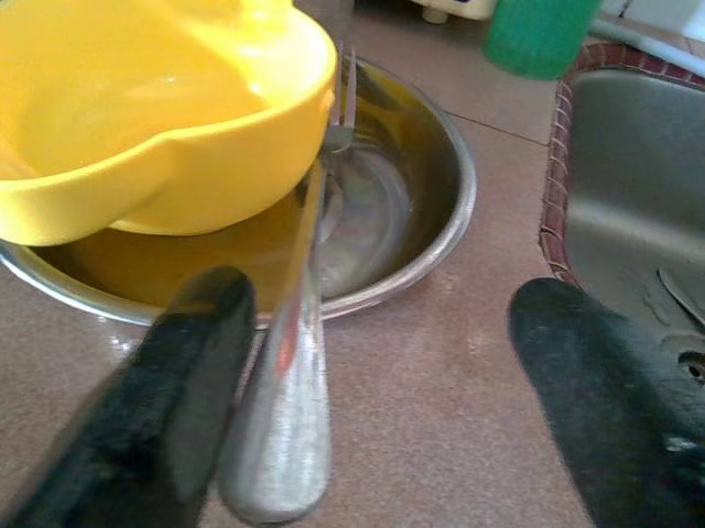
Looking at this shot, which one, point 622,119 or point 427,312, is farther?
point 622,119

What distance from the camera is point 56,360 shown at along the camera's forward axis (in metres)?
0.130

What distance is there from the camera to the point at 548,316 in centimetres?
8.6

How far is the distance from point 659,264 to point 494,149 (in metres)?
0.293

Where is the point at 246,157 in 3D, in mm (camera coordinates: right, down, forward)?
(-29, -29, 120)

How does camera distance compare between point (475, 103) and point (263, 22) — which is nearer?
point (263, 22)

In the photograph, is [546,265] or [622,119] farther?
[622,119]

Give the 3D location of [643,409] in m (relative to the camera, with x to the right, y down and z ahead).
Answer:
(0.040, 0.020, 0.060)

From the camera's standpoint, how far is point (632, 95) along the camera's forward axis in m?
0.359

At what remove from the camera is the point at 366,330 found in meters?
0.151

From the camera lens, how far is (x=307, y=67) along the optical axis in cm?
15.6

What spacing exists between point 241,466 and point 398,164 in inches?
5.83

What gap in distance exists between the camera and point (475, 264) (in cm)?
17.8

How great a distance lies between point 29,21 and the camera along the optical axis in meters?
0.140

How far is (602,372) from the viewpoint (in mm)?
69

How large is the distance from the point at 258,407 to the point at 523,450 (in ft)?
0.283

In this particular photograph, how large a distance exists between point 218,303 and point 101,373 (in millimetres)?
72
